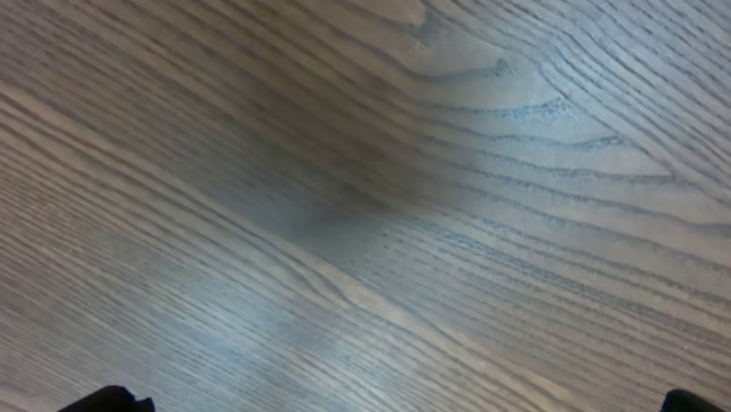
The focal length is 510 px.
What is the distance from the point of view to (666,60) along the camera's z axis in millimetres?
212

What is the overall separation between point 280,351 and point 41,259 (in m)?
0.130

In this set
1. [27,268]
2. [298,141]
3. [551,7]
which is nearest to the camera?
[551,7]

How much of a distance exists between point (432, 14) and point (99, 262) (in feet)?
0.658

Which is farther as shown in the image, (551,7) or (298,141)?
(298,141)

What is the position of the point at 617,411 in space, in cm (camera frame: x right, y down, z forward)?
(13.8, 11.2, 26.4)

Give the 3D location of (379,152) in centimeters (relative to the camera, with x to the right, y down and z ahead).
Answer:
(0.7, -2.4, 23.3)

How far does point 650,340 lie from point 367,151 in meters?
0.174

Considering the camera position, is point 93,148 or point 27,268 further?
point 27,268

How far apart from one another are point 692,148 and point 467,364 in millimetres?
149

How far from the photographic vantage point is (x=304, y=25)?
22.0 cm

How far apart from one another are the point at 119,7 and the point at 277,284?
141 mm

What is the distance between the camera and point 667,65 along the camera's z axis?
0.697ft

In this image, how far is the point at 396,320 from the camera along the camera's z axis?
258 mm

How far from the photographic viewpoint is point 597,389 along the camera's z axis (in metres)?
0.261

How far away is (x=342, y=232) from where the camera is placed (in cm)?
24.6

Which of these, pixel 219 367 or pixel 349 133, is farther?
pixel 219 367

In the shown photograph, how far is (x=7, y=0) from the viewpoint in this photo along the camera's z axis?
8.93 inches

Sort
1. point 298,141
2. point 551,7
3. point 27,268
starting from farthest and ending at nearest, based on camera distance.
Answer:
point 27,268 → point 298,141 → point 551,7

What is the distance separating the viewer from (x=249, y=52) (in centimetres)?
22.5

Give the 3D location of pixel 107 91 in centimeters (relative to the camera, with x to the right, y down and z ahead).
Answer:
(-11.5, -5.1, 23.5)

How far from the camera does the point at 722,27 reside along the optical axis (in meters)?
0.207

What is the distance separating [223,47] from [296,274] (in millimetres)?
110
